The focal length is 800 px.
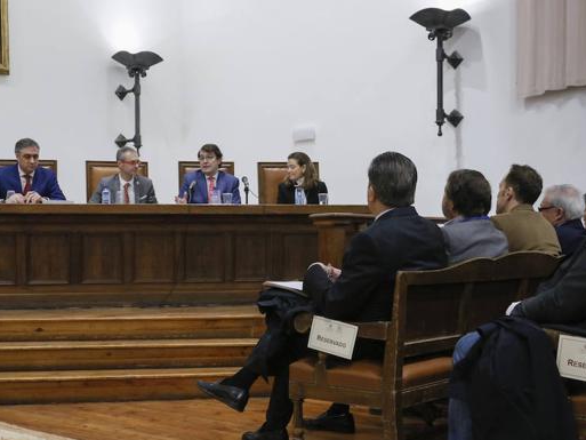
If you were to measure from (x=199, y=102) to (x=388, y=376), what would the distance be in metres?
6.93

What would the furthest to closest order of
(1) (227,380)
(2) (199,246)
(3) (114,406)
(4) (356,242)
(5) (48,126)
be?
(5) (48,126) > (2) (199,246) > (3) (114,406) > (1) (227,380) > (4) (356,242)

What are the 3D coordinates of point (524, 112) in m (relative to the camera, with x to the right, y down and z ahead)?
(2.01, -0.93, 6.99)

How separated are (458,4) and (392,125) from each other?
132cm

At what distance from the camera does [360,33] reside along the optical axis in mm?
8317

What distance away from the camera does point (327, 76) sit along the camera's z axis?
8570 mm

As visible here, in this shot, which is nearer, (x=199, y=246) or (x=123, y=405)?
(x=123, y=405)

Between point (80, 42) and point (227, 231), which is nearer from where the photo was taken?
point (227, 231)

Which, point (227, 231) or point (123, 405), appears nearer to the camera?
point (123, 405)

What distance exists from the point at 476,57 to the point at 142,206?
136 inches

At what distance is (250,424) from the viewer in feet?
13.1

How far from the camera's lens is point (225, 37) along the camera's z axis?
921cm

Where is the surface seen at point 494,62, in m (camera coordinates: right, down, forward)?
(1.81, -1.42, 7.24)

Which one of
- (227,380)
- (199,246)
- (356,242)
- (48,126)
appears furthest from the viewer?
(48,126)

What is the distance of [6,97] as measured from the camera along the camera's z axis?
8.03 metres

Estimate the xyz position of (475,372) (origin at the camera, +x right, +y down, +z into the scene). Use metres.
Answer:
(0.57, 0.48, 2.53)

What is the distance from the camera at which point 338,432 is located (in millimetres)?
3860

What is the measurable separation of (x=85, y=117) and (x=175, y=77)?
1288 mm

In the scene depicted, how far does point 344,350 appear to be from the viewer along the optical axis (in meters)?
2.93

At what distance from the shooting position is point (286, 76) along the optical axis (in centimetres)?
887

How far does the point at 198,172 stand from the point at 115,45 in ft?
8.50

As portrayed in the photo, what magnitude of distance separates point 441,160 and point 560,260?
439cm

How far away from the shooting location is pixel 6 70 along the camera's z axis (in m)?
8.00
